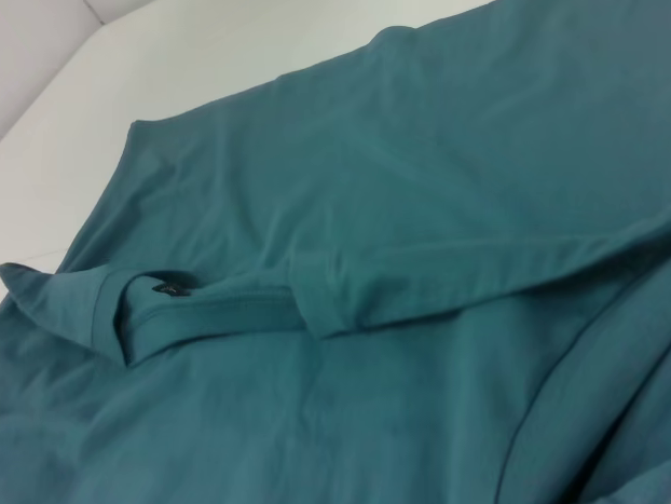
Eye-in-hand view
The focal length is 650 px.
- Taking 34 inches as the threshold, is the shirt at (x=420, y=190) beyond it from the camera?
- no
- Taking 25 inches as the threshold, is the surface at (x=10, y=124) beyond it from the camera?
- yes
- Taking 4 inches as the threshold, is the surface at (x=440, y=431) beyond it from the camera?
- yes
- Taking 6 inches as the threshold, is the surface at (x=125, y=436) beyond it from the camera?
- yes
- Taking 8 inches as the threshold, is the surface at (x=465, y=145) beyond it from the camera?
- yes
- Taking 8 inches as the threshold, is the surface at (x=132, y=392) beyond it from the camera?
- yes
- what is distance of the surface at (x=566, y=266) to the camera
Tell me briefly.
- 11.6 inches.
